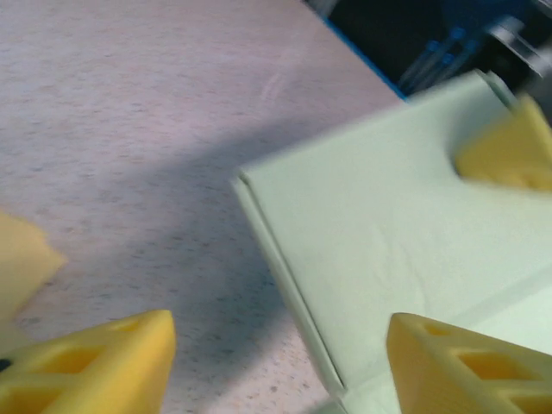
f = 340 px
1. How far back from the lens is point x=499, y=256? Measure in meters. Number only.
0.15
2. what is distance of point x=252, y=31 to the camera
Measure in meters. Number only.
0.51
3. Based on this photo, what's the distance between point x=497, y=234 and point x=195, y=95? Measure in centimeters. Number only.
30
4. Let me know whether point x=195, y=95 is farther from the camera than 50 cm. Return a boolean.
False
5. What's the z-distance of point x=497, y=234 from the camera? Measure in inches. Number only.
6
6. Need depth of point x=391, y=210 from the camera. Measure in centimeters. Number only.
15
